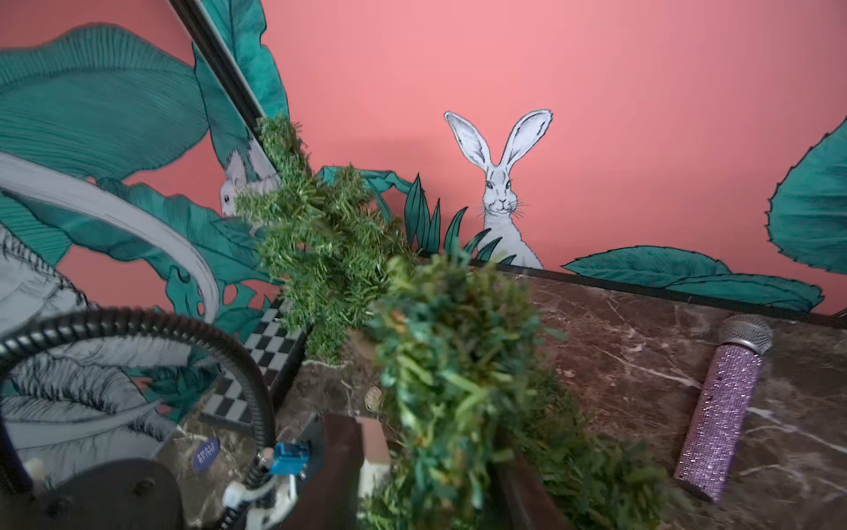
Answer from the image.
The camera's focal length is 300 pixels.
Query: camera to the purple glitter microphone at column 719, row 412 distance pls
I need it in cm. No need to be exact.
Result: About 35 cm
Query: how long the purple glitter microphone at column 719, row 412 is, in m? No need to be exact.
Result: About 0.23 m
